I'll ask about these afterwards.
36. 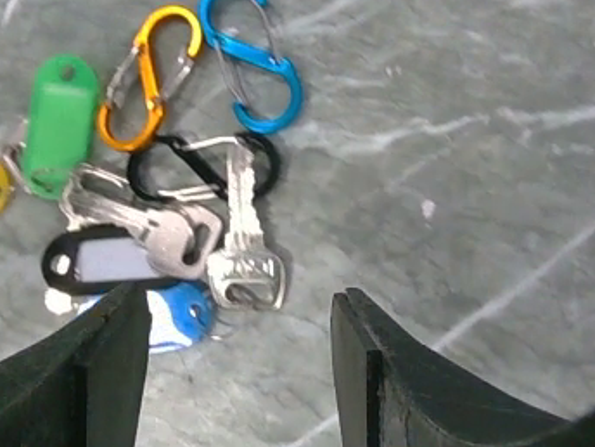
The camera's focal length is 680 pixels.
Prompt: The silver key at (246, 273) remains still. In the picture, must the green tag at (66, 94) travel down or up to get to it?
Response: down

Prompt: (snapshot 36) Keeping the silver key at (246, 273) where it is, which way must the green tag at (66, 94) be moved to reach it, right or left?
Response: right

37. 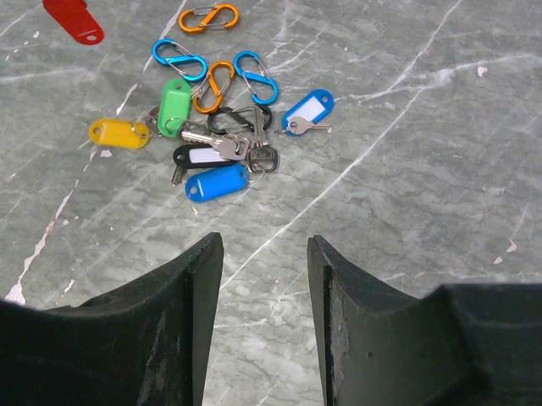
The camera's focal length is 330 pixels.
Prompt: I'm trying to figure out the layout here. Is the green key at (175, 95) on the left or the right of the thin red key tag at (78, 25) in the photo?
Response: right

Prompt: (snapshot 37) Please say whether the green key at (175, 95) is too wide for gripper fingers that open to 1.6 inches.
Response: No

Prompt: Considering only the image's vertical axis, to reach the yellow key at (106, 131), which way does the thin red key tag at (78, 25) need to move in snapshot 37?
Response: down

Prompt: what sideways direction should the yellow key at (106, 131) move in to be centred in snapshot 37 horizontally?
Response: right

